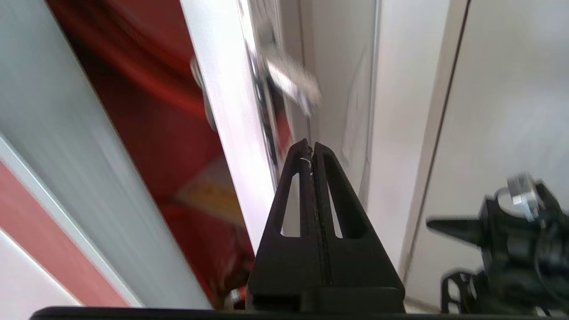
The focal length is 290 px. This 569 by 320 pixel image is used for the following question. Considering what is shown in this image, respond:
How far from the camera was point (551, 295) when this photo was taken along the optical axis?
1.198 feet

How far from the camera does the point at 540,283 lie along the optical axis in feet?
1.193

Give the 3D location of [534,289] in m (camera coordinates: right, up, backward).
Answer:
(0.325, -0.165, -0.370)

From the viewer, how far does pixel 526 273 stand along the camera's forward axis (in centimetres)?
36.6

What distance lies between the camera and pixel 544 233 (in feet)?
1.141

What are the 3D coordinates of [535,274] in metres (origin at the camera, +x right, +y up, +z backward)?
(0.319, -0.143, -0.361)

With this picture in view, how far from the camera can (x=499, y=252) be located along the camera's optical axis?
1.203 feet

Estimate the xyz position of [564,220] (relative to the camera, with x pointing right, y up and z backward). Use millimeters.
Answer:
(333, -69, -339)

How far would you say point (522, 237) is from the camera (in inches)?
14.19

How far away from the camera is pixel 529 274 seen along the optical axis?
365mm

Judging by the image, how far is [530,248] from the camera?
35.6 centimetres

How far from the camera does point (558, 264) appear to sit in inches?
13.70
